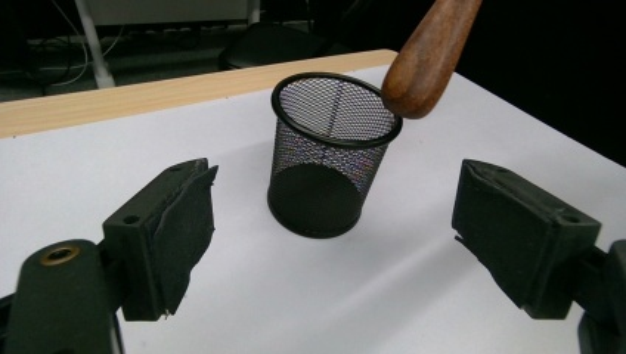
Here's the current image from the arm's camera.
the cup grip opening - 3.0 in
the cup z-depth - 10.9 in
